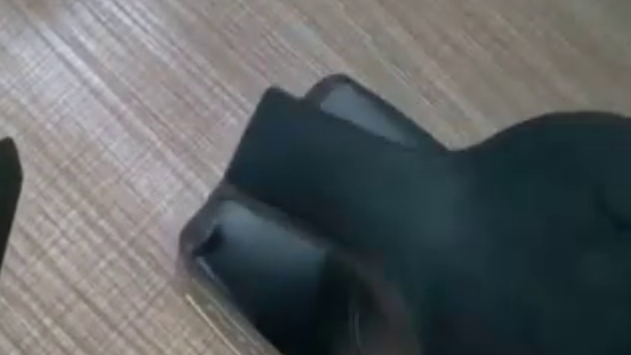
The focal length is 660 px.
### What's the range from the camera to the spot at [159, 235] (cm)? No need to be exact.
17 cm, roughly.

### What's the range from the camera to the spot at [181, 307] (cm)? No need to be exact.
17 cm, roughly.

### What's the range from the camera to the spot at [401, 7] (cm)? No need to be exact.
20 cm, roughly.

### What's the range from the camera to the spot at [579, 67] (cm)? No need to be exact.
20 cm, roughly.

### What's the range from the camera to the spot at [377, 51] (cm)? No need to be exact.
19 cm, roughly.

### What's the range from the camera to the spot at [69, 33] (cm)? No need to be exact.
18 cm, roughly.

